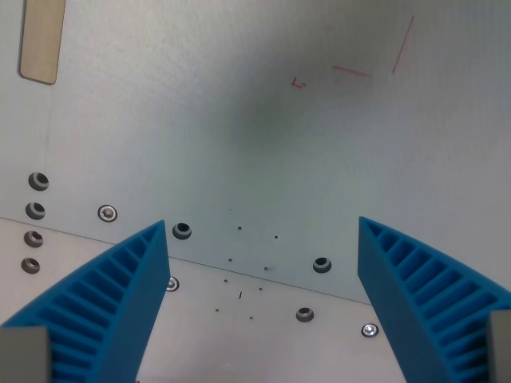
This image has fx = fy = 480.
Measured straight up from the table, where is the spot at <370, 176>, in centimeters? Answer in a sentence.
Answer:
It's 0.0 centimetres up.
